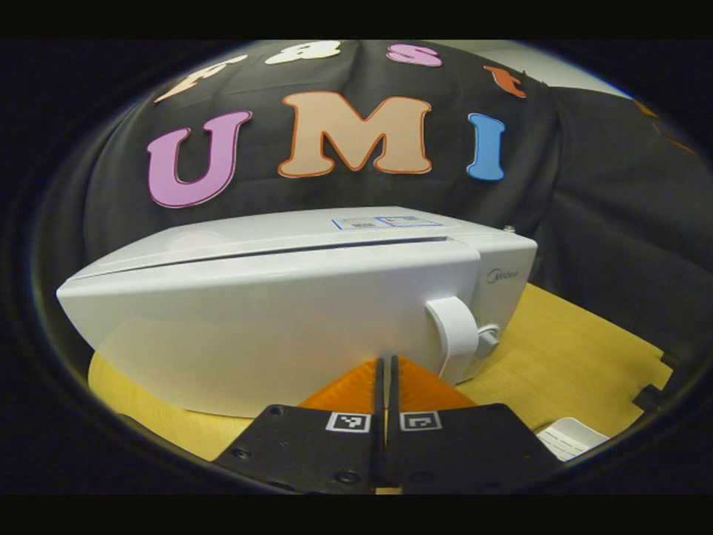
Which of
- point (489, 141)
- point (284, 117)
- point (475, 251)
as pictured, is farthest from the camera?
point (489, 141)

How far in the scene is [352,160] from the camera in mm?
506

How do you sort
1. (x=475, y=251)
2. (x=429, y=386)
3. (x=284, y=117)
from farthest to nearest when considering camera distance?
(x=284, y=117) > (x=475, y=251) > (x=429, y=386)

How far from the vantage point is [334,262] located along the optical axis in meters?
0.118

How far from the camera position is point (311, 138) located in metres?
0.461

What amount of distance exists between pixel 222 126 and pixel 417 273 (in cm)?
57.8

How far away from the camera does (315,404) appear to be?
0.086 m

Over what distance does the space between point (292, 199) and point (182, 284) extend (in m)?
0.454

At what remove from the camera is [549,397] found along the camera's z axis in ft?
0.601

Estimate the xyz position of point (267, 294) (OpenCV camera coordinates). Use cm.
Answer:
(-4.4, 1.5, 11.2)

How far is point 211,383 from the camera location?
5.30 inches

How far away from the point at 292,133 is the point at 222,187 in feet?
0.683

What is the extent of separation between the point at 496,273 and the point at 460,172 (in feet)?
1.835

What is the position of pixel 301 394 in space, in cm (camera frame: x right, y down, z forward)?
(-4.4, 10.8, 15.2)

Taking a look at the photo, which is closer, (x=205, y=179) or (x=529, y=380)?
(x=529, y=380)

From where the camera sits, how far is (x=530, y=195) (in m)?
0.649

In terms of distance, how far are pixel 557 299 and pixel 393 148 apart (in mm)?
593

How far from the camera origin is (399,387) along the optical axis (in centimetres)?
10.0

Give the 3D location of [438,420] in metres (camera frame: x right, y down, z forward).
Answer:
(0.027, 0.062, 0.064)

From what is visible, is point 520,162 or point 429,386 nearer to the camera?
point 429,386

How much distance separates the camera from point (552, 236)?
677 millimetres

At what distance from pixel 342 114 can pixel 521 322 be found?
2.096ft

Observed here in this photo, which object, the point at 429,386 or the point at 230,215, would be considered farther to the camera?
the point at 230,215
